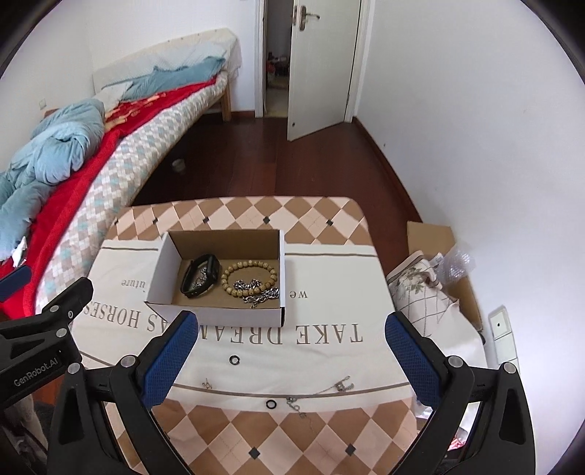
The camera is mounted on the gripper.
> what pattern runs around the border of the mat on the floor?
Tan and white diamond checks
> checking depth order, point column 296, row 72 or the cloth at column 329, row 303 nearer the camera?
the cloth at column 329, row 303
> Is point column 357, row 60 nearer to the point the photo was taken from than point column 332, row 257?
no
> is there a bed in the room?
Yes, on the left
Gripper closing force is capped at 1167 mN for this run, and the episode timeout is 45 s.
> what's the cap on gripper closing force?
1167 mN
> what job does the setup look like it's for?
Sorting small jewelry-like items into a box
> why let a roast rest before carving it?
Resting lets the juices settle back into the meat so less runs out when you cut it.
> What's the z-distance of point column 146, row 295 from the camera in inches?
approximately 9.6 inches
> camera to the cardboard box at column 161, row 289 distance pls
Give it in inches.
approximately 11.1 inches
